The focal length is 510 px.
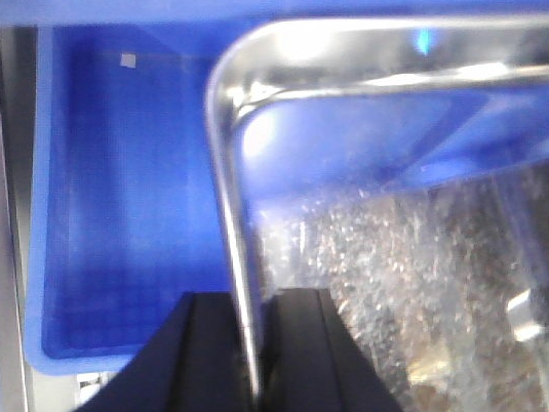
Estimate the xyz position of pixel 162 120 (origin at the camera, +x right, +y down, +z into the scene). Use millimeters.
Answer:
(-143, -110, 634)

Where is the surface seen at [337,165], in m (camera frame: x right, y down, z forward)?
(0.021, -0.014, 0.173)

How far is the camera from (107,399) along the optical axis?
7.6 centimetres

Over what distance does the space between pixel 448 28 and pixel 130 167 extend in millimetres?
529

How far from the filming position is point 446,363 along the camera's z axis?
0.181 metres

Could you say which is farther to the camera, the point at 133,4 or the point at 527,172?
the point at 527,172

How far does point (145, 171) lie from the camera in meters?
0.613

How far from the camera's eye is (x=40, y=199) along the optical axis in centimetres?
42.9

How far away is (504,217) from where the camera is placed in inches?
7.94

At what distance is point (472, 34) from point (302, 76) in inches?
1.83

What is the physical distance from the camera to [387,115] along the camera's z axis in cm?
15.6

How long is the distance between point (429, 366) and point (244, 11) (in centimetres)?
13.4

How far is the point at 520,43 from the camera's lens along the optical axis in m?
0.146

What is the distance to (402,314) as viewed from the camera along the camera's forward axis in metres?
0.183

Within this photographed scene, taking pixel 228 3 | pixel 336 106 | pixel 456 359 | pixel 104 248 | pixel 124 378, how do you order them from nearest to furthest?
pixel 124 378 < pixel 228 3 < pixel 336 106 < pixel 456 359 < pixel 104 248

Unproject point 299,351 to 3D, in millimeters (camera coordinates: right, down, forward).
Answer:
(4, 26, 92)

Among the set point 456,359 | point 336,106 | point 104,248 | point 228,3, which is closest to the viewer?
point 228,3

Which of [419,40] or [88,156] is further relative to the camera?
[88,156]

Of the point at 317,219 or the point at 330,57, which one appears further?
the point at 317,219

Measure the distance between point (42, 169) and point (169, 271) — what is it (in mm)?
204

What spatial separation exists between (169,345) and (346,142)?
9.4 centimetres

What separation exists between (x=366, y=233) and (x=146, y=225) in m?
0.451

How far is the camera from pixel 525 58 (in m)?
0.152
